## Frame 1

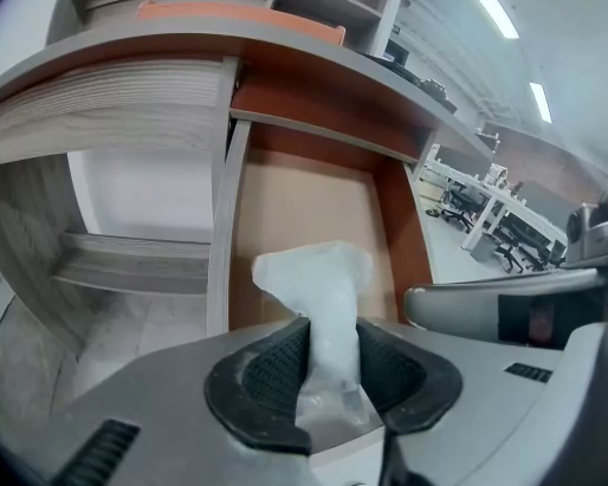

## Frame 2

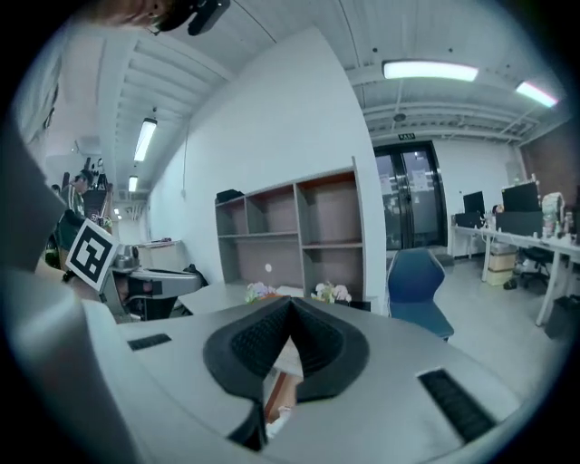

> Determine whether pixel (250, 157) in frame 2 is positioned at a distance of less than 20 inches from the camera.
no
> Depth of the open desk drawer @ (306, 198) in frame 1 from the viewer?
about 7.5 inches
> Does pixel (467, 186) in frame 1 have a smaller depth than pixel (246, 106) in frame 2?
no
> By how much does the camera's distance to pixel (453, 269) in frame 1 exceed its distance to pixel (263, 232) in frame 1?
about 43.6 inches
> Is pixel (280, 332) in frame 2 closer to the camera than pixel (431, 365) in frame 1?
no
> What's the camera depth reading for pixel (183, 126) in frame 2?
about 59.0 inches
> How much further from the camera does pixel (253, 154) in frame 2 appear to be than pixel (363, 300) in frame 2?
about 14.6 inches
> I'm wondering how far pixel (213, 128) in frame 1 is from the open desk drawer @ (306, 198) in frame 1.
about 4.4 inches
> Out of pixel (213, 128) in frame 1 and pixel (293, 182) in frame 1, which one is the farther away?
pixel (293, 182) in frame 1
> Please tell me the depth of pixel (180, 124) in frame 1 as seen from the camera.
about 4.4 inches
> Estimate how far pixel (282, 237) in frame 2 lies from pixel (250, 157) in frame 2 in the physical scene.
about 23.3 inches
